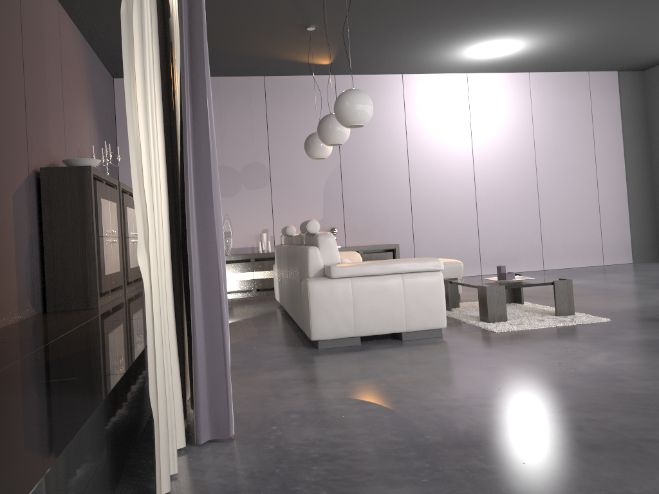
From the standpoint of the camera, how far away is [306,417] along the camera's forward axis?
2.32m

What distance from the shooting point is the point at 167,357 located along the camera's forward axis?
1.81 m

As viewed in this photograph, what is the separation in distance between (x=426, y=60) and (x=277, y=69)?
2009 mm

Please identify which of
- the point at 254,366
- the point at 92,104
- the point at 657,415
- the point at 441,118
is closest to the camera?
the point at 657,415

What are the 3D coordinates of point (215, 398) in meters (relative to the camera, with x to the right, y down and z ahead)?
(-0.42, 0.66, 2.08)

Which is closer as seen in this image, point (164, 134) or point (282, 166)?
point (164, 134)

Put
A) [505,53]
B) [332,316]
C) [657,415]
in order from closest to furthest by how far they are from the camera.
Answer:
[657,415]
[332,316]
[505,53]

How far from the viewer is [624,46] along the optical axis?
763cm

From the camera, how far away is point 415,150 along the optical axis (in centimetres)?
827

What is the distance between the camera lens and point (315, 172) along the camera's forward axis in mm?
7994

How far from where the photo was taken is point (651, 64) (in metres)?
8.60

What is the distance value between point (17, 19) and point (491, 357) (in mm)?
3917

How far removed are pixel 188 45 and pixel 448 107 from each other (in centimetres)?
675

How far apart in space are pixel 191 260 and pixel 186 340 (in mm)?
742

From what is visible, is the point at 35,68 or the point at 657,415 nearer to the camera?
the point at 657,415

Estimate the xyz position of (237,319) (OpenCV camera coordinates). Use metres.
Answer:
(-0.86, 0.95, 5.36)

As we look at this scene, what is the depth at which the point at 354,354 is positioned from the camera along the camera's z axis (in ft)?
11.4

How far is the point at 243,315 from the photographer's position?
561 centimetres

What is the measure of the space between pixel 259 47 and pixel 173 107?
4434mm

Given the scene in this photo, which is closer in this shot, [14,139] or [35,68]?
[14,139]

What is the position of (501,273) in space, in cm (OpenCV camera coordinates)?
(138, 44, 457)

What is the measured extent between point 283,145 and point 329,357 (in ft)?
16.1

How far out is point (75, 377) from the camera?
6.47ft
